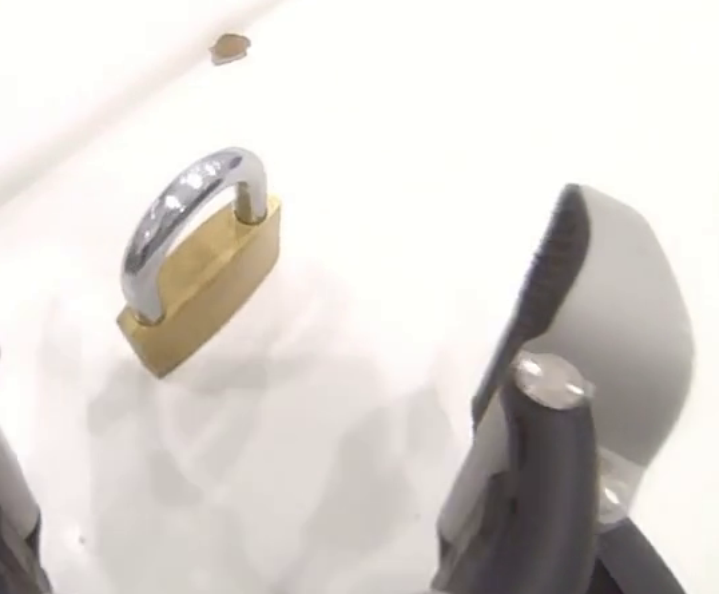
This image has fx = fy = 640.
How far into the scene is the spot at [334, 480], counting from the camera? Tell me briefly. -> That's 160 millimeters.
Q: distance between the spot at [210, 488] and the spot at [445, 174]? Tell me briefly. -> roughly 108 millimeters
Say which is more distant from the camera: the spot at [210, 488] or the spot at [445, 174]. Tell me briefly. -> The spot at [445, 174] sits farther back.
